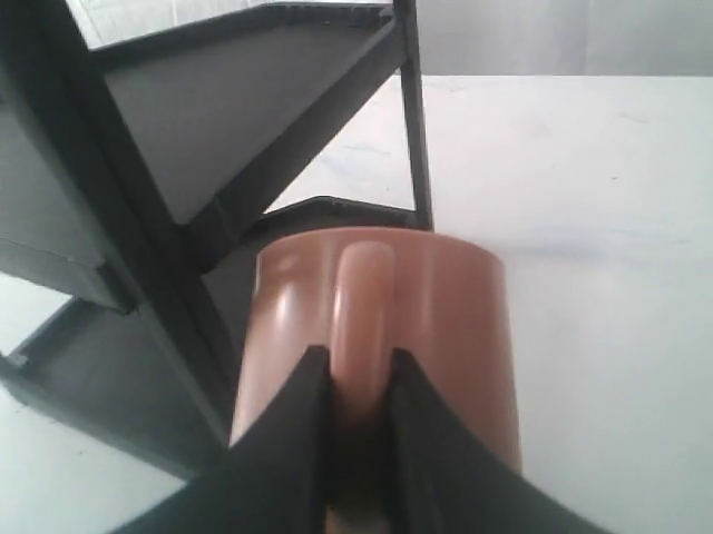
1. How far into the scene is the point at (648, 508), counting from the camera? Answer in a sentence.
The point at (648, 508) appears at a camera distance of 25.5 cm.
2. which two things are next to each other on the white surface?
pink mug next to black rack
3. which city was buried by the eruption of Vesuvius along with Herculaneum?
Pompeii
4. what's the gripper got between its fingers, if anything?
The handle of a reddish-pink mug is between its fingers.
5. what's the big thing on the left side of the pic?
It's a black rack with shelf-like tiers.
6. Range to the point at (602, 73)? Answer in a sentence.
The distance from the camera to the point at (602, 73) is 64.6 cm.
7. depth check: the mug at (447, 312) beyond the point at (274, 144)? Reply YES or NO.
NO
